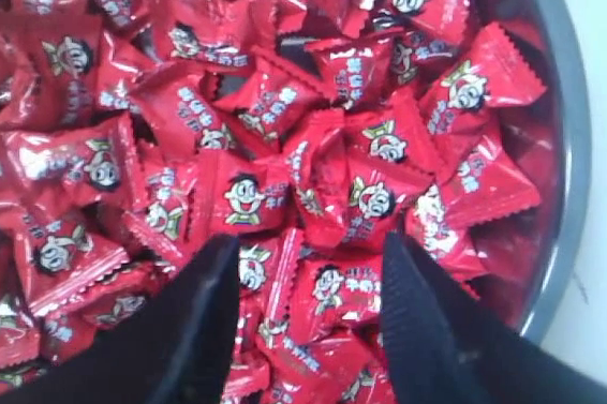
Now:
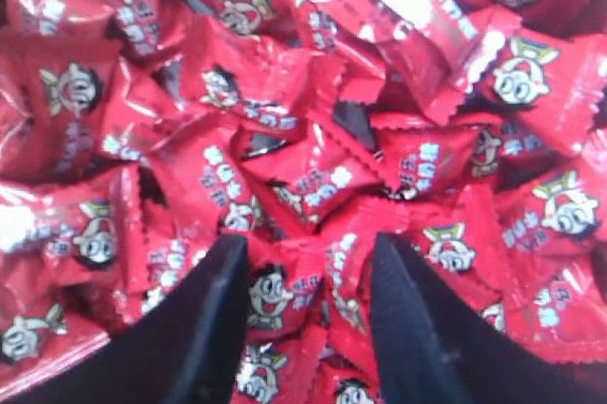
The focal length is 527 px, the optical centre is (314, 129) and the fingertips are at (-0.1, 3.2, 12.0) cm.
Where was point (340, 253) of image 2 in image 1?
[297, 157]
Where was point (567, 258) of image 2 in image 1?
[476, 132]
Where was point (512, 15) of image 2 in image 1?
out of view
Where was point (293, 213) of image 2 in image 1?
[257, 135]
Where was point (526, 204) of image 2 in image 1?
[436, 94]
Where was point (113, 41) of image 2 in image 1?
[95, 16]
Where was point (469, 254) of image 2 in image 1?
[401, 145]
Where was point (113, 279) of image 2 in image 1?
[120, 199]
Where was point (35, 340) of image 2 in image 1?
[66, 254]
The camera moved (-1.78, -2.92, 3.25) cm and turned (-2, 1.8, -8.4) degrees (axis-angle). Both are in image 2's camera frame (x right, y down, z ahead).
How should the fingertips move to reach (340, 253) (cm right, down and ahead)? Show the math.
In image 1: (297, 157)
Lens distortion: small
Without the rotation = (297, 157) rotated by (2, -1.8, 8.4) degrees = (278, 135)
Disparity in y = 135 - 253 = -118 px
Pixels from centre = 135 - 129 = 6 px
Depth = (focal length · move down - pixels from centre · move ahead) / disparity = (527 · (-2.92) - 6 · 3.25) / (-118) = (-1538.84 - 19.5) / (-118) = -1558.34 / (-118) = 13.2 cm
Right of the camera = (x - centre x) · depth / focal length = (340 - 314) · 13.2 / 527 = 0.7 cm
Down from the camera = (y - centre y) · depth / focal length = (253 - 129) · 13.2 / 527 = 3.1 cm
Offset = (right, down, depth) - fingertips = (0.7, 3.1, 13.2) - (-0.1, 3.2, 12.0) = (0.8, -0.1, 1.2) cm
Between the fingers? maybe
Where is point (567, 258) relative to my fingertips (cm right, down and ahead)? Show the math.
In image 1: (476, 132)
Lens distortion: small
Without the rotation = (476, 132) rotated by (2, -1.8, 8.4) degrees = (457, 136)
Disparity in y = 136 - 258 = -122 px
Pixels from centre = 136 - 129 = 7 px
Depth = (focal length · move down - pixels from centre · move ahead) / disparity = (527 · (-2.92) - 7 · 3.25) / (-122) = (-1538.84 - 22.75) / (-122) = -1561.59 / (-122) = 12.8 cm
Right of the camera = (x - centre x) · depth / focal length = (567 - 314) · 12.8 / 527 = 6.1 cm
Down from the camera = (y - centre y) · depth / focal length = (258 - 129) · 12.8 / 527 = 3.1 cm
Offset = (right, down, depth) - fingertips = (6.1, 3.1, 12.8) - (-0.1, 3.2, 12.0) = (6.2, -0.1, 0.8) cm
Between the fingers? no
